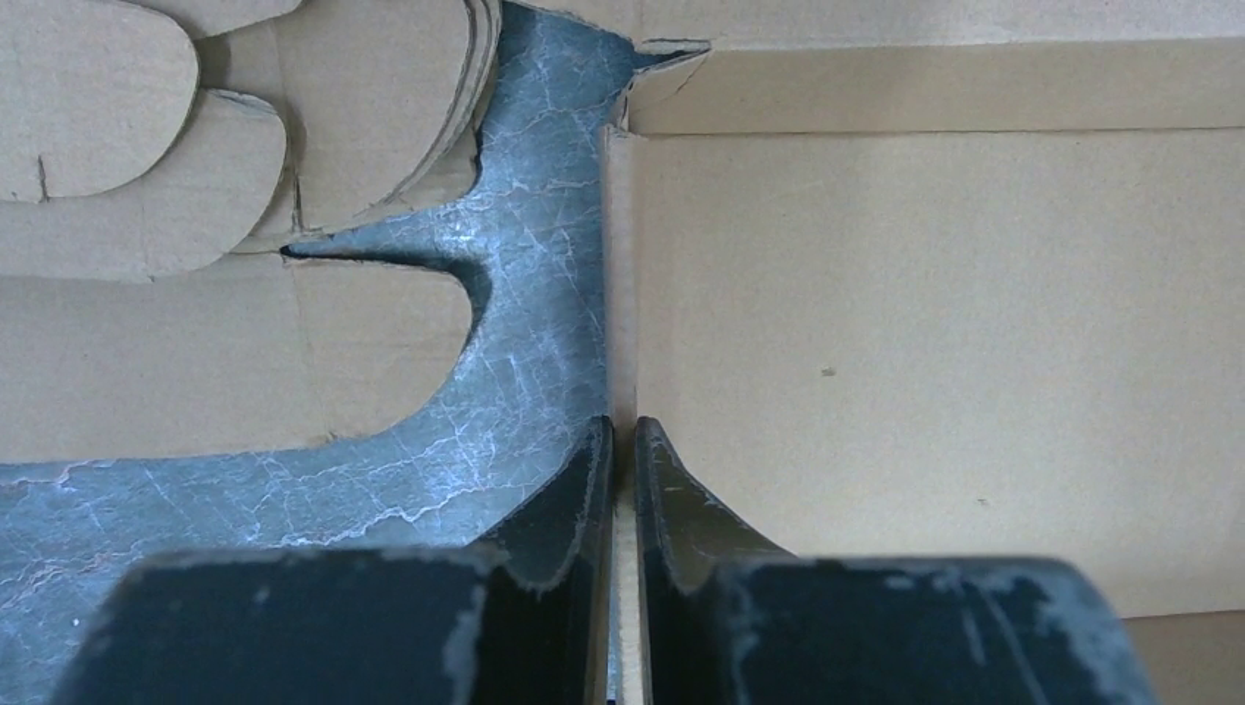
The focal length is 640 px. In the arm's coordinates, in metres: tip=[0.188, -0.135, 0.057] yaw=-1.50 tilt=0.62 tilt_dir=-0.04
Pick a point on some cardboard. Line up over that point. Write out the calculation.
Cardboard: at (97, 96)
Spot straight below the gripper: (613, 372)
Offset right in the image ≈ -0.115 m
Offset up in the image ≈ 0.077 m
Image right, in the arm's axes = (cos(yaw), sin(yaw)) = (cos(-1.50), sin(-1.50)) = (0.071, -0.997)
Image up, in the arm's axes = (-sin(yaw), cos(yaw)) = (0.997, 0.071)
Move = offset right × image right + offset up × image up = -0.115 × (0.071, -0.997) + 0.077 × (0.997, 0.071) = (0.069, 0.120) m
Goal = tip + move = (0.188, -0.135) + (0.069, 0.120) = (0.257, -0.015) m
Distance to move = √(0.069² + 0.120²) = 0.138 m
Lined up to begin with (within 0.02 m)? 0.138 ≥ 0.02, so no
